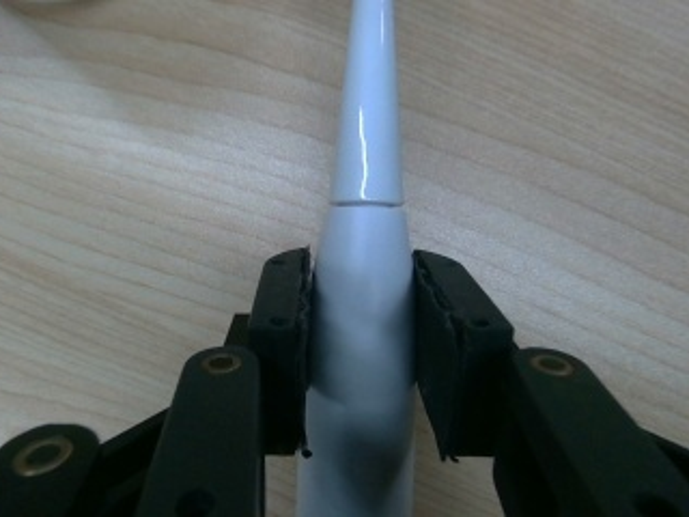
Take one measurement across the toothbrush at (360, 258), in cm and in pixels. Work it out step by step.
Physical span ≈ 1.8 cm
Opposite edges: (317, 258), (410, 258)
Span in the image = 410 - 317 = 93 px
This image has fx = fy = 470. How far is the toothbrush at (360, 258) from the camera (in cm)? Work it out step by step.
Distance = focal length * physical span / span in the image = 470 * 1.8 / 93 = 9.1 cm
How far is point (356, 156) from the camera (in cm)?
8.9
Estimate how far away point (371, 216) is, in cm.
8.8
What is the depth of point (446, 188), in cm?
12.2
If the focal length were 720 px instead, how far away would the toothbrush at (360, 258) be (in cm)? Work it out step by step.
Distance = focal length * physical span / span in the image = 720 * 1.8 / 93 = 13.9 cm
